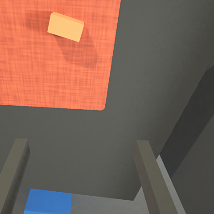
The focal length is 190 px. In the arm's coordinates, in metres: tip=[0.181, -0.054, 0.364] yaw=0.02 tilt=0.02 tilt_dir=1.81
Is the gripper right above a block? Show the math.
Block: pixel (65, 26)
Spot straight below the gripper: (83, 45)
Gap right in the picture ≈ -0.032 m
Gap up in the picture ≈ 0.042 m
Picture right, in the arm's axes = (cos(yaw), sin(yaw)) = (cos(0.02), sin(0.02)) = (1.000, 0.020)
Picture up, in the arm's axes = (-sin(yaw), cos(yaw)) = (-0.020, 1.000)
Move = gap right × picture right + gap up × picture up = -0.032 × (1.000, 0.020) + 0.042 × (-0.020, 1.000) = (-0.033, 0.041) m
New position = tip + move = (0.181, -0.054) + (-0.033, 0.041) = (0.148, -0.013) m
Distance to move = √((-0.033)² + 0.041²) = 0.053 m
Lined up (within 0.02 m)? 0.053 ≥ 0.02, so no
